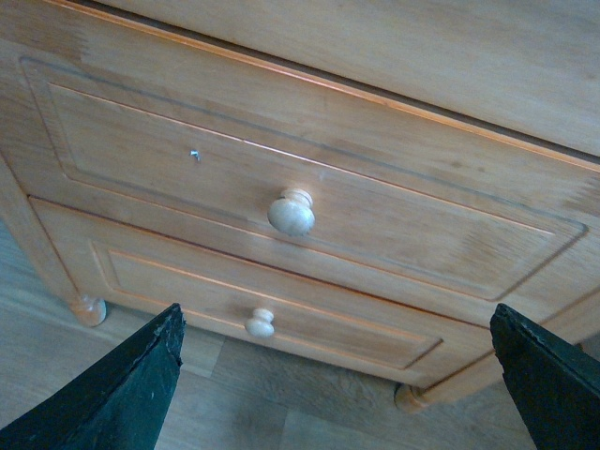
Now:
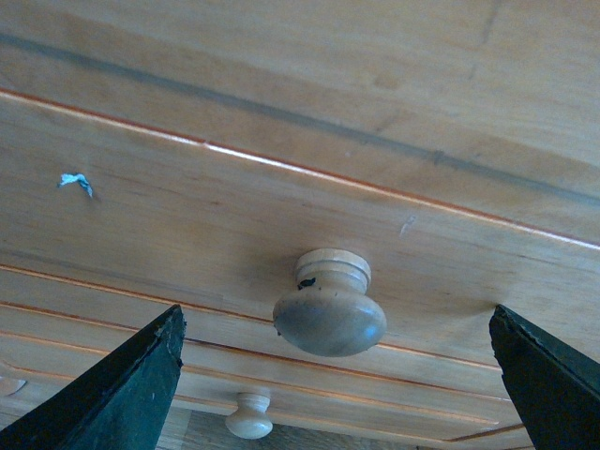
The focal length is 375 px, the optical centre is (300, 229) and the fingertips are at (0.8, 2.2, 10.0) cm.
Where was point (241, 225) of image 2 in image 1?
[256, 175]
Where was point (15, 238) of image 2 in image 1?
[157, 183]
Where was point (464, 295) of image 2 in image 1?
[356, 215]
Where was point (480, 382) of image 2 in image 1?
[393, 288]
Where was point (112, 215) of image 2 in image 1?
[204, 170]
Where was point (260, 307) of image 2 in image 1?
[265, 225]
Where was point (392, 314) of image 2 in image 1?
[328, 229]
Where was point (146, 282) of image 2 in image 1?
[212, 209]
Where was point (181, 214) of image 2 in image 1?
[232, 170]
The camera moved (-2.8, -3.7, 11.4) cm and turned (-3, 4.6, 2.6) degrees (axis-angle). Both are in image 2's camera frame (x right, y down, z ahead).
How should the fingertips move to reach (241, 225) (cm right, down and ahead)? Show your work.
Match in image 1: (256, 175)
Lens distortion: small
Corrected for the turn = (256, 175) rotated by (3, -4.6, -2.6) degrees = (222, 157)
Disparity in y = 157 - 225 = -68 px
Pixels from centre = 157 - 229 = -72 px
Depth = (focal length * move down - pixels from centre * move ahead) / disparity = (375 * (-3.7) - (-72) * 11.4) / (-68) = (-1387.5 - (-820.8)) / (-68) = -566.7 / (-68) = 8.3 cm
Right of the camera = (x - centre x) * depth / focal length = (241 - 300) * 8.3 / 375 = -1.3 cm
Down from the camera = (y - centre y) * depth / focal length = (225 - 229) * 8.3 / 375 = -0.1 cm
From the fingertips = (right, down, depth) - fingertips = (-1.3, -0.1, 8.3) - (0.8, 2.2, 10.0) = (-2.1, -2.3, -1.7) cm
Between the fingers? no
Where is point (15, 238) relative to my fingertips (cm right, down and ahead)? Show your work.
Match in image 1: (157, 183)
Lens distortion: small
Corrected for the turn = (157, 183) rotated by (3, -4.6, -2.6) degrees = (118, 168)
Disparity in x = 118 - 15 = 103 px
Pixels from centre = 118 - 300 = -182 px
Depth = (focal length * move right - pixels from centre * move ahead) / disparity = (375 * (-2.8) - (-182) * 11.4) / 103 = (-1050 - (-2074.8)) / 103 = 1024.8 / 103 = 9.9 cm
Right of the camera = (x - centre x) * depth / focal length = (15 - 300) * 9.9 / 375 = -7.5 cm
Down from the camera = (y - centre y) * depth / focal length = (238 - 229) * 9.9 / 375 = 0.2 cm
From the fingertips = (right, down, depth) - fingertips = (-7.5, 0.2, 9.9) - (0.8, 2.2, 10.0) = (-8.3, -2.0, -0.1) cm
Between the fingers? no
